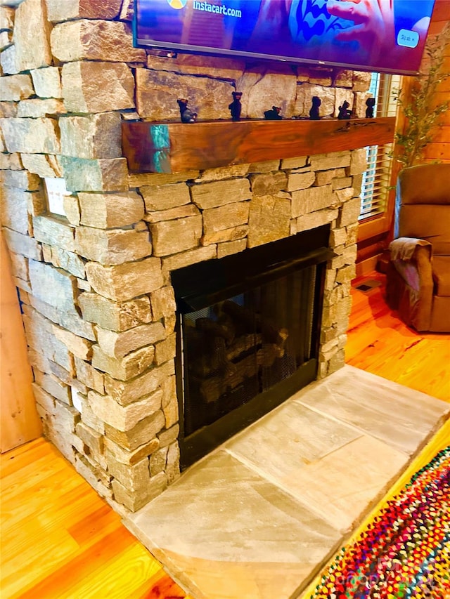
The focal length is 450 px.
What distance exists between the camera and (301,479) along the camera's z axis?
1.90m

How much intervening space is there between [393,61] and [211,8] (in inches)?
41.8

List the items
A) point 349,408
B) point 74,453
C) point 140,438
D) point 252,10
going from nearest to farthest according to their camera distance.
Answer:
point 252,10
point 140,438
point 74,453
point 349,408

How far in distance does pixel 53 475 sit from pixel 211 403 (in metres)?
0.75

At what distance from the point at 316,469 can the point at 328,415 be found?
386 millimetres

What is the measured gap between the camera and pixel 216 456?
202cm

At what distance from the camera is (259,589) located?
1464 millimetres

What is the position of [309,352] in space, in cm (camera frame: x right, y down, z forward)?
(47, 30, 252)

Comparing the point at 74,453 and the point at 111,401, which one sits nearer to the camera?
the point at 111,401

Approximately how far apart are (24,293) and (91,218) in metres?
0.73

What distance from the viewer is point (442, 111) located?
3.89 metres

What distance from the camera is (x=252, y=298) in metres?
2.04

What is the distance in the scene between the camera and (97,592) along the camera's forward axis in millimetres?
1488

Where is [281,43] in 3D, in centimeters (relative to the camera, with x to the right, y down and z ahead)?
(19, -88, 155)

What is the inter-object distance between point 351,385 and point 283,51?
174cm

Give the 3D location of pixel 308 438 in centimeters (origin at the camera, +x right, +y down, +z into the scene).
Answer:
(39, 66, 213)

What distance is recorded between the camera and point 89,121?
1.28 metres

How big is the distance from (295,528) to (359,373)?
1197 millimetres

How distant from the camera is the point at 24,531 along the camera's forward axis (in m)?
1.71

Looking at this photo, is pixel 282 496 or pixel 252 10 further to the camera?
pixel 282 496

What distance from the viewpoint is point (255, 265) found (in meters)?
1.92

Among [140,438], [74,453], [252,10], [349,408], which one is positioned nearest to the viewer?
[252,10]

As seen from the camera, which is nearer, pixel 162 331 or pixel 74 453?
pixel 162 331
